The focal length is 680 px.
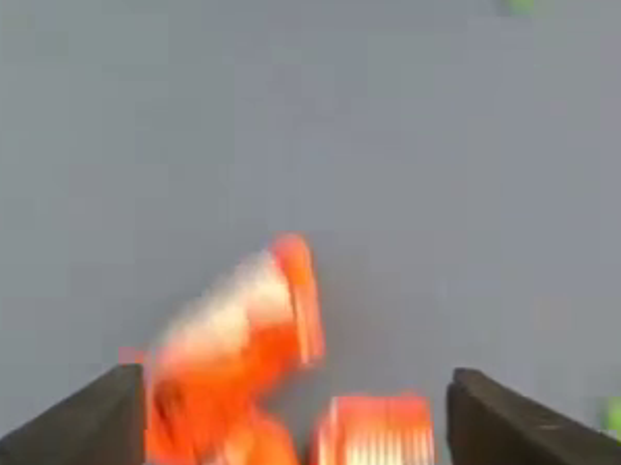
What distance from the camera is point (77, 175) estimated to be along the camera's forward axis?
246 millimetres

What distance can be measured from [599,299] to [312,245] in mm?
104

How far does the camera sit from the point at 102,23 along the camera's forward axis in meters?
0.280

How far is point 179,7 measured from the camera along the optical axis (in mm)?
289

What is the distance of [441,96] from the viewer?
0.284m

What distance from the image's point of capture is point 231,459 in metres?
0.195

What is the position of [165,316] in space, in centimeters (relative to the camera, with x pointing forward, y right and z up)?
(22.6, -5.0, -2.9)

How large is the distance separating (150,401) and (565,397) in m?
0.138

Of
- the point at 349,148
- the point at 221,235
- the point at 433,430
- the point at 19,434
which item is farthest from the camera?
the point at 349,148

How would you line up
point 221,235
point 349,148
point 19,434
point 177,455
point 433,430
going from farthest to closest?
point 349,148, point 221,235, point 433,430, point 177,455, point 19,434

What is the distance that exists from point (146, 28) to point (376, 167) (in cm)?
11.3

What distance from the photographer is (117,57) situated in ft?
0.896

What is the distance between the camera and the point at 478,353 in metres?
0.235

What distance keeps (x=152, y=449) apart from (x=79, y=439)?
0.134m

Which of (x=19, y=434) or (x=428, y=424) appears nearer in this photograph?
(x=19, y=434)

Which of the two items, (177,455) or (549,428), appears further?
(177,455)

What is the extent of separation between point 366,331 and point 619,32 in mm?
183

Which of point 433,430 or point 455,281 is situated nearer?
point 433,430

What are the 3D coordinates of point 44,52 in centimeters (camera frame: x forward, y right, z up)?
(27.0, -11.0, 7.4)

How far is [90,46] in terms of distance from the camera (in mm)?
274

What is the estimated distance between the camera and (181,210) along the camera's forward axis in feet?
0.806

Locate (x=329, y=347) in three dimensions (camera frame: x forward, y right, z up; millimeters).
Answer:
(229, 6, -39)

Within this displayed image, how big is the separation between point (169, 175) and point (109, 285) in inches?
1.93
